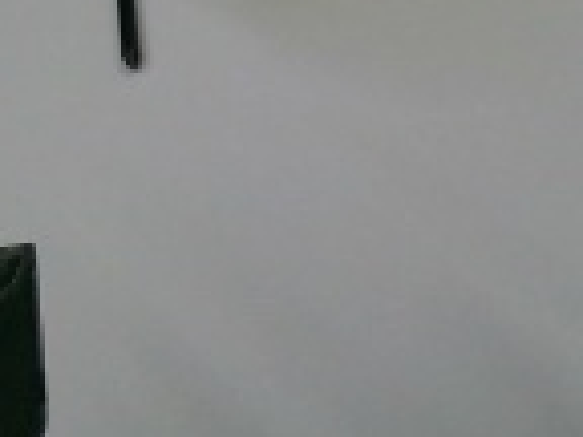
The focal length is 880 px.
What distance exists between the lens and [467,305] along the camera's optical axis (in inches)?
7.92

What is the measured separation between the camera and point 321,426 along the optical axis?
18.3 cm

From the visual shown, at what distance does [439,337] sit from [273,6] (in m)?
0.13

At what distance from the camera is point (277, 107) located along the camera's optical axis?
24.8 centimetres

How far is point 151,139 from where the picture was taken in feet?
0.79

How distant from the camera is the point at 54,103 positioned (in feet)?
0.83

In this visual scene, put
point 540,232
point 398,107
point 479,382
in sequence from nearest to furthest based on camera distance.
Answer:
1. point 479,382
2. point 540,232
3. point 398,107

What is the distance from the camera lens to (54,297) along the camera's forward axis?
0.680ft

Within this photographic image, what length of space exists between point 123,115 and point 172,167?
0.087 feet

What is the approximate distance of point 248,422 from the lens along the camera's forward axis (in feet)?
0.60

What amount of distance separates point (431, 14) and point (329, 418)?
0.466ft

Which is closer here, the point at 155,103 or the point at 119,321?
the point at 119,321

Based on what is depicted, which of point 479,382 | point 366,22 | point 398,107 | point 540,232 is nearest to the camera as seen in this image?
point 479,382

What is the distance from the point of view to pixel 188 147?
0.783 ft

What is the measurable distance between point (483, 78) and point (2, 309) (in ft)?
0.63

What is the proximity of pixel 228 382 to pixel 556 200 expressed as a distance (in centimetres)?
9.5

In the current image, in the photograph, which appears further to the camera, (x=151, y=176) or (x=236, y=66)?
(x=236, y=66)

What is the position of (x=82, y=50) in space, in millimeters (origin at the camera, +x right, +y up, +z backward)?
(-64, 51, -268)

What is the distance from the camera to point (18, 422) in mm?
88

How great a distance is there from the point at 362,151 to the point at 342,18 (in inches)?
2.31

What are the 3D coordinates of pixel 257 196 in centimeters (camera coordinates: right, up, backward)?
(-0.9, 0.6, -22.6)

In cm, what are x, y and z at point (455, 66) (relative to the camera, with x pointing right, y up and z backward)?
(4.7, 4.4, -25.6)

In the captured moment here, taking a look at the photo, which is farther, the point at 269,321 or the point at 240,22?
the point at 240,22
